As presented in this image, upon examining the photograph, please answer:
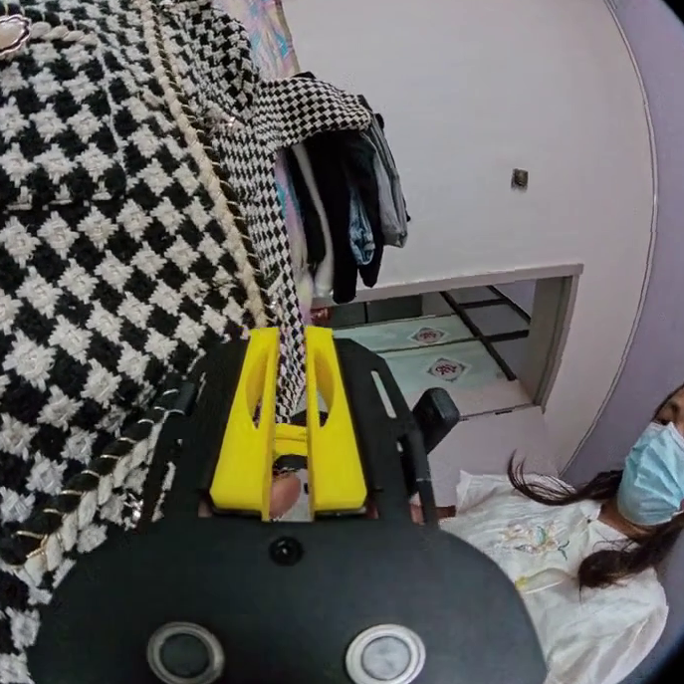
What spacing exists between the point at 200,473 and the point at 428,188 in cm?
127.4

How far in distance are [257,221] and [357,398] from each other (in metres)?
0.28

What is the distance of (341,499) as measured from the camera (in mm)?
64

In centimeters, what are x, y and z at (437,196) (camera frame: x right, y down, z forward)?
(42.4, -60.8, 107.7)

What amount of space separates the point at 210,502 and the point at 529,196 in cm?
151.6

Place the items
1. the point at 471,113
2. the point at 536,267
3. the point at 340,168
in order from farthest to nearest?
the point at 536,267
the point at 471,113
the point at 340,168

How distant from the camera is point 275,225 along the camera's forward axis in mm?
353

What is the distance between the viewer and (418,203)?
1.09m

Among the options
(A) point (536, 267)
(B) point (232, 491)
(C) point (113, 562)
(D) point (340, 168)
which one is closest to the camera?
(C) point (113, 562)

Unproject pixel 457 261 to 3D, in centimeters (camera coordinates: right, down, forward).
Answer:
(53.7, -36.2, 121.3)

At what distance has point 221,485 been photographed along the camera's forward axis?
2.41 inches

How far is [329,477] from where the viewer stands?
6.8 cm

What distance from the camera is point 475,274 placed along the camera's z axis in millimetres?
1238

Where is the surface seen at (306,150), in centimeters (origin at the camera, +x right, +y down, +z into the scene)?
(-6.7, -43.1, 54.2)

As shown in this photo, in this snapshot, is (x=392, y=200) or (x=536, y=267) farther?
(x=536, y=267)

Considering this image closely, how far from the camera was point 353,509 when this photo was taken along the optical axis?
6.4 centimetres

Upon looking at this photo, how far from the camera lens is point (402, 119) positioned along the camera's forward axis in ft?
3.02

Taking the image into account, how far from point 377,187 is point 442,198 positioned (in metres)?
0.67

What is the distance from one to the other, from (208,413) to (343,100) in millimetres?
644

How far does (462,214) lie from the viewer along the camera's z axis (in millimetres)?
1110

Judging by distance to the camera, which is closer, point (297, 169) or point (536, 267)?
point (297, 169)

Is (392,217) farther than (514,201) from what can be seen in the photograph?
No
